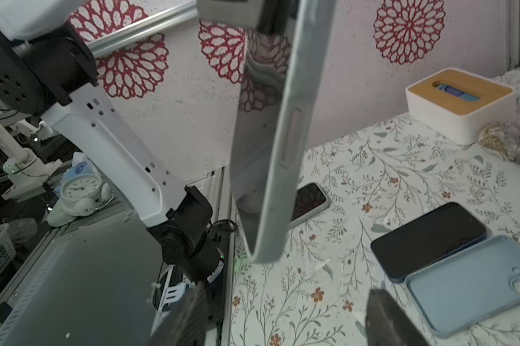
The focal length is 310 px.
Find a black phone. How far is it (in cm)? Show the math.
Pixel: (447, 229)
Endpoints: (380, 264), (473, 216)
Size in pixels = √((473 - 380)² + (264 - 216)²) = 105 px
Physical size ≈ 14.7 cm
Distance = focal length · physical size / size in pixels = 310 · 14.7 / 105 = 43.4 cm
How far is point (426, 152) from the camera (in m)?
0.582
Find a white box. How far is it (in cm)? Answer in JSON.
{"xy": [444, 111], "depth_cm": 57.6}
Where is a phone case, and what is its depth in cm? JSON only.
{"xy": [487, 279], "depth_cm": 36.8}
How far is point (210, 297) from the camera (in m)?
0.479
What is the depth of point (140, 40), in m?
0.655
